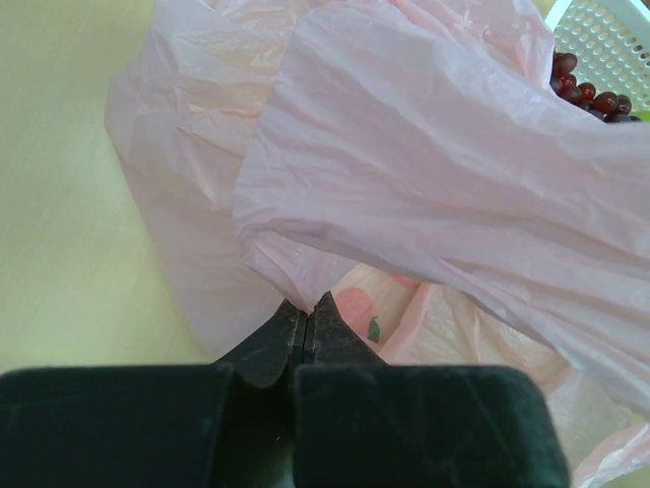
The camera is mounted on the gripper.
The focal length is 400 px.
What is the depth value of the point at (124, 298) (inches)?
10.8
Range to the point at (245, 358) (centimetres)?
8.1
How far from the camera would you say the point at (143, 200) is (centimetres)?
26.5
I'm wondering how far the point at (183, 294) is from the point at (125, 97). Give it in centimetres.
13.4
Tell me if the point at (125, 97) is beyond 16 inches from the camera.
No.
